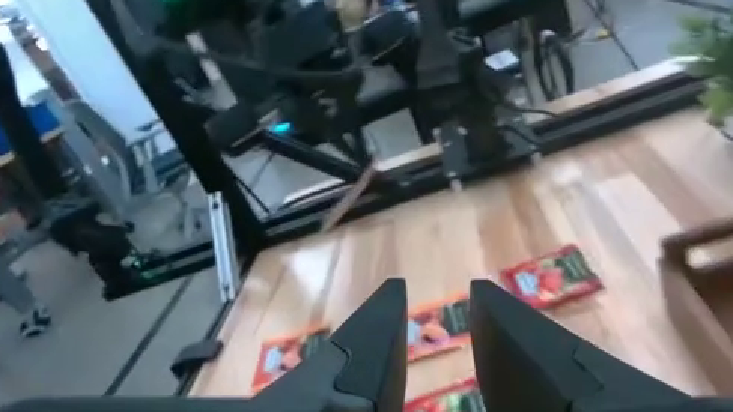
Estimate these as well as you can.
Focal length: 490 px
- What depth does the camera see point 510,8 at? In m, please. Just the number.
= 0.960
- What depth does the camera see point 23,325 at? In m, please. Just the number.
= 3.231
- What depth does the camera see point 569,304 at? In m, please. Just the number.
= 0.392
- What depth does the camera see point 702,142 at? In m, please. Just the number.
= 0.504
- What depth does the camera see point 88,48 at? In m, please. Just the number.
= 3.598
